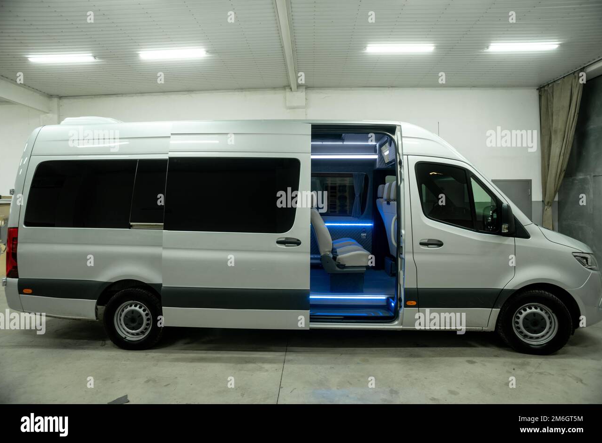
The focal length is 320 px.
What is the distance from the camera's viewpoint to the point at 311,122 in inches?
124

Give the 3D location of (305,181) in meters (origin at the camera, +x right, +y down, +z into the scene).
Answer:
(0.05, -0.38, 3.08)

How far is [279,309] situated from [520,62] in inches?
254

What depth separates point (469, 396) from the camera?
8.20 feet

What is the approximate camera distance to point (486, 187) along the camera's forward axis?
314 cm

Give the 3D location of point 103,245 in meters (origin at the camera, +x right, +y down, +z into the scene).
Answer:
(-1.92, 0.23, 3.14)

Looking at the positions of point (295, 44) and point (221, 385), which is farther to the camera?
point (295, 44)

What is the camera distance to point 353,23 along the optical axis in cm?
492

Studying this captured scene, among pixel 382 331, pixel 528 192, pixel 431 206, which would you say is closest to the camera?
pixel 431 206

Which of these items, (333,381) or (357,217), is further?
(357,217)

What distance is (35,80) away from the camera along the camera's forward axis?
690cm

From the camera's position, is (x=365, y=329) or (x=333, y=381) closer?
(x=333, y=381)

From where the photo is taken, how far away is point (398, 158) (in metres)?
3.17

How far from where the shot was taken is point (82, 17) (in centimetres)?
482

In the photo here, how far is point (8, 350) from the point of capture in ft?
11.1

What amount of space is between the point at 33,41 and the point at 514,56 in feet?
27.4

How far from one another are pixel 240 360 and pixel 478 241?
2518mm

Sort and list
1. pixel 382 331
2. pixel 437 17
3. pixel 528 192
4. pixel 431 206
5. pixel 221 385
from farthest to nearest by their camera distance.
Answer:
pixel 528 192 > pixel 437 17 > pixel 382 331 > pixel 431 206 > pixel 221 385

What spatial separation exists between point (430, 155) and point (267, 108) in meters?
5.02

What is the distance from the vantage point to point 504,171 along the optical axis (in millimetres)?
6945

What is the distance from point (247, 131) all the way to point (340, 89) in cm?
479

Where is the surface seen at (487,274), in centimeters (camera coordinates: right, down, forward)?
(176, 50, 304)

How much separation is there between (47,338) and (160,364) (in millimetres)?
1703
